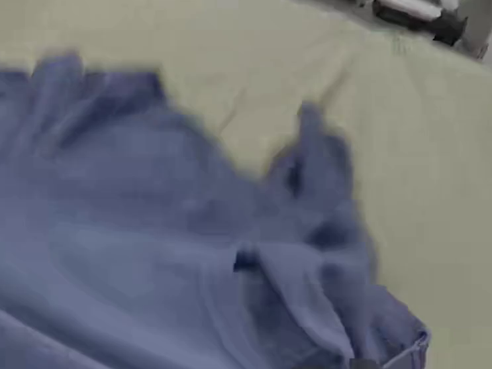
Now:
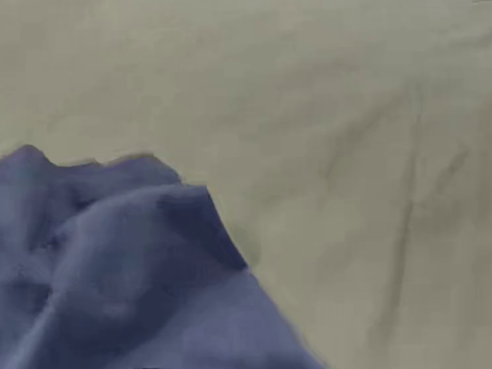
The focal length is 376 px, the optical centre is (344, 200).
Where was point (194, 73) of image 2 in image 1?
[142, 37]
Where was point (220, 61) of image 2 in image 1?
[156, 33]
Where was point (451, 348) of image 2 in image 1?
[248, 132]
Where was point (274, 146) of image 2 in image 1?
[183, 69]
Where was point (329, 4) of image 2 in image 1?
[224, 11]
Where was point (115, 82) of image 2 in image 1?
[96, 36]
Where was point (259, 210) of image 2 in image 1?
[175, 88]
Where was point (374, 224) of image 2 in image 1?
[224, 97]
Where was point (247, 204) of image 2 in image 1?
[170, 85]
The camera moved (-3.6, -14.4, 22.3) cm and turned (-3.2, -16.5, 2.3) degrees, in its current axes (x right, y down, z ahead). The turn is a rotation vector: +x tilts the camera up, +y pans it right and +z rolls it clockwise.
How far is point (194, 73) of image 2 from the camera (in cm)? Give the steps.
Match in image 1: (142, 37)
Lens distortion: too large to triangulate
Estimated depth ≈ 26.9 cm
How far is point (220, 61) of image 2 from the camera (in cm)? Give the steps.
Match in image 1: (156, 33)
Lens distortion: too large to triangulate
Estimated depth ≈ 28.7 cm
